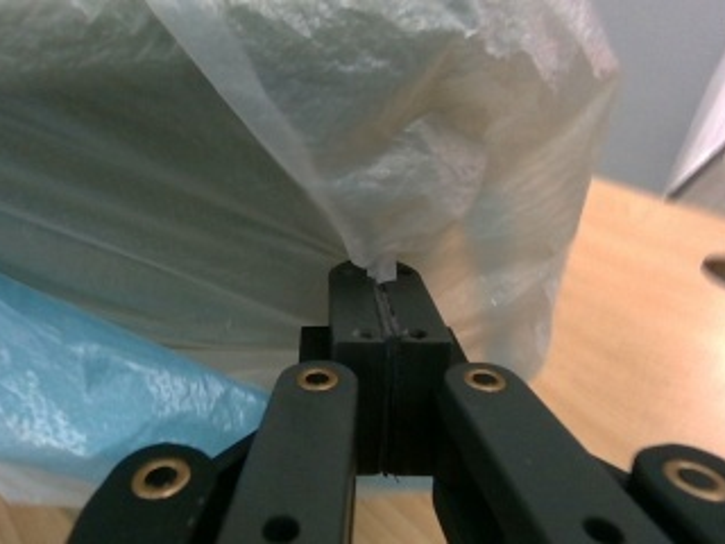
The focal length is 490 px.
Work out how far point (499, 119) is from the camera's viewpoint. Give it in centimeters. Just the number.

10.4

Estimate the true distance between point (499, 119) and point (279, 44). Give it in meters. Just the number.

0.047

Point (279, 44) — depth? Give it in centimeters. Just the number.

8.5

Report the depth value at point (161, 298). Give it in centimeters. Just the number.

14.1

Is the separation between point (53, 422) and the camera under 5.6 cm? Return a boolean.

False

